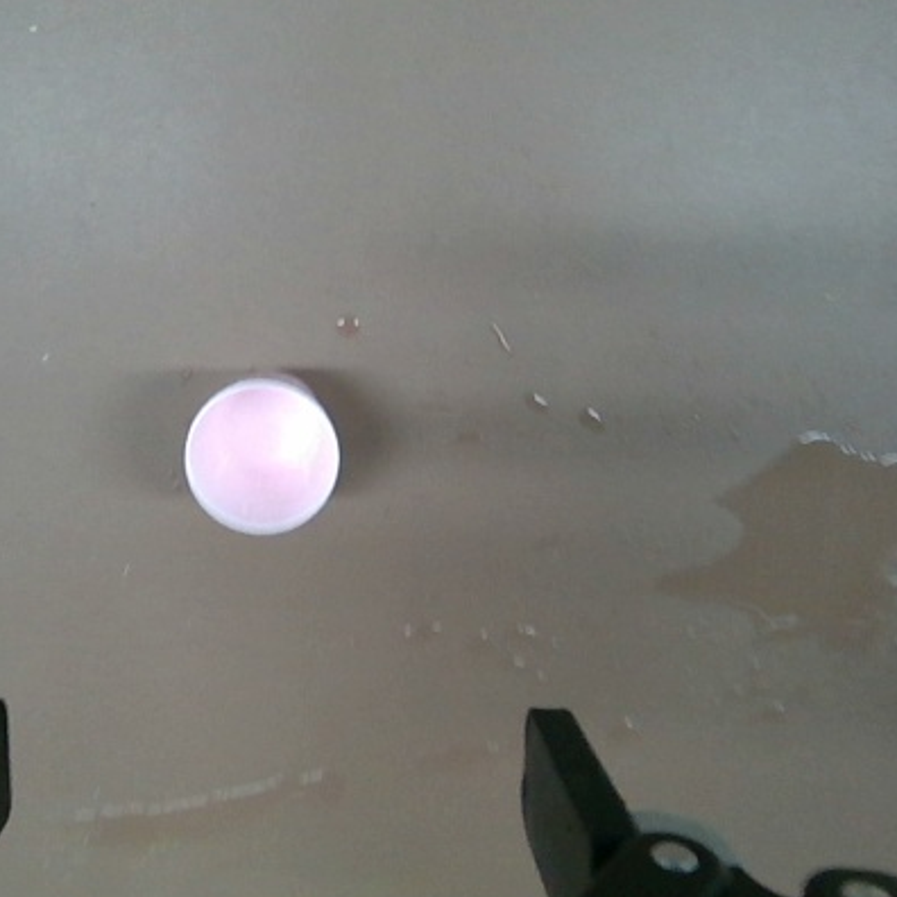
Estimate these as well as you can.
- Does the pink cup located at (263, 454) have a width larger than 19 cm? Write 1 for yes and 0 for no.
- 0
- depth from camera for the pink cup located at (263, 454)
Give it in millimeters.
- Somewhere near 448 mm.
